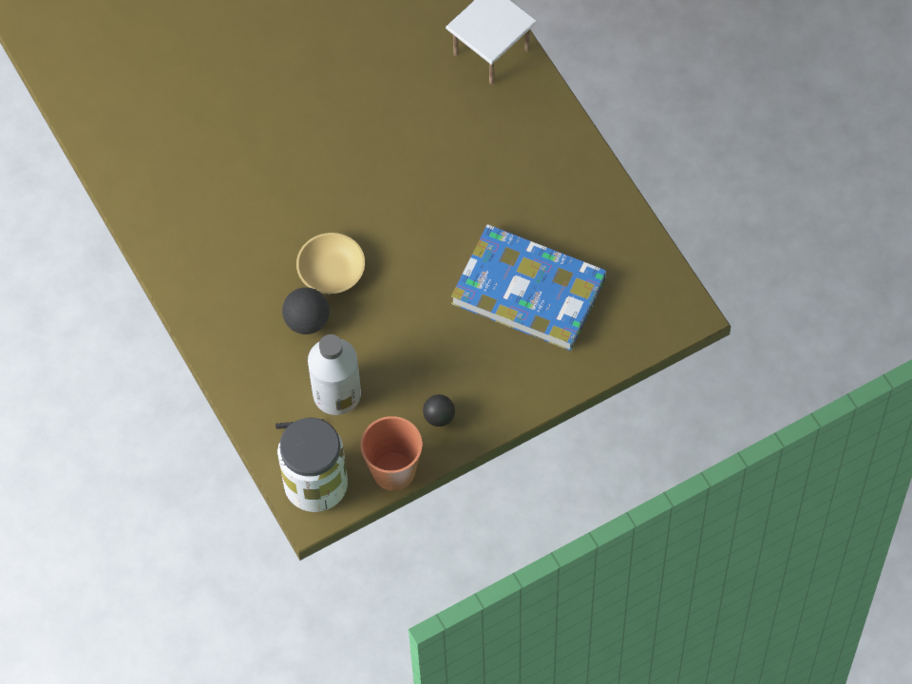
**Tell me if the ball at 305,311 is wider than 4.7 centimeters. Reply YES or NO.**
YES

**Tell me if the bowl at 331,263 is wider than 13 centimeters. Reply YES or NO.**
NO

**I'm curious how long the book at 528,287 is. (Unit: cm) Reply in plain English.**
Maybe 18 centimeters.

**Find the distance between the book at 528,287 and the bowl at 331,263. (Unit: cm) Reply in plain English.**
Just about 27 centimeters.

**Could you estimate how far the ball at 305,311 is from the camera (cm)? Reply in plain English.**
Close to 382 centimeters.

**Please tell me the depth of the bowl at 331,263 as seen from the camera. (Unit: cm) Reply in plain English.**
It's roughly 391 centimeters from the lens.

